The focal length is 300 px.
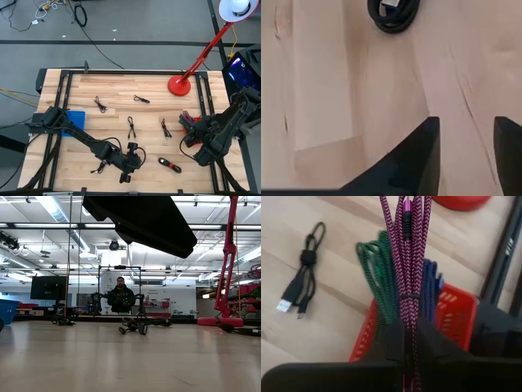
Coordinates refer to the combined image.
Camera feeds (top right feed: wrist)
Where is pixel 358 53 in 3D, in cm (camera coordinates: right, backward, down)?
(-2.4, -22.8, -3.3)

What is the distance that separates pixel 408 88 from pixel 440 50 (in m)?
0.037

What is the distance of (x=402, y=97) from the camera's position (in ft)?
0.681

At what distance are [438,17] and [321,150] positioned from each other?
12.5 cm

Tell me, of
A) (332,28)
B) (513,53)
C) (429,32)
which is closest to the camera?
(513,53)

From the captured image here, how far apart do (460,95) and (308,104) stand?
10.6 centimetres

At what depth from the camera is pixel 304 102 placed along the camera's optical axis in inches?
8.81

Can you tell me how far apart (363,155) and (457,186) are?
62 mm

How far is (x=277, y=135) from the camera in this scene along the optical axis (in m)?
0.220

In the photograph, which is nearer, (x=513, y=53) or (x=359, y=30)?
(x=513, y=53)

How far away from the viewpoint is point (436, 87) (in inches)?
8.02

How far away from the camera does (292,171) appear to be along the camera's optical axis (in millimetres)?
208

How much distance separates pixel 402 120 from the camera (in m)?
0.202

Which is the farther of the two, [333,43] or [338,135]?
[333,43]

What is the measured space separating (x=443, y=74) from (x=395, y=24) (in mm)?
52

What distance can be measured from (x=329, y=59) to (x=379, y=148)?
0.079 metres

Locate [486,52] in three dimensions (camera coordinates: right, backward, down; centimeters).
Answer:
(6.7, -20.4, -3.2)

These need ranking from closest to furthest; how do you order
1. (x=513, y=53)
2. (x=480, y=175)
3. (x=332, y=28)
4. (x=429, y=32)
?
(x=480, y=175) → (x=513, y=53) → (x=429, y=32) → (x=332, y=28)

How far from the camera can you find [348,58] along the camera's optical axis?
0.229 m

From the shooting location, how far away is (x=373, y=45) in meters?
0.228

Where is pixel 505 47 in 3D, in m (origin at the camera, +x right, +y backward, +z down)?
(0.081, -0.202, -0.035)

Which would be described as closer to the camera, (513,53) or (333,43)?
(513,53)

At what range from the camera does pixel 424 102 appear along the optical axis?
202 mm
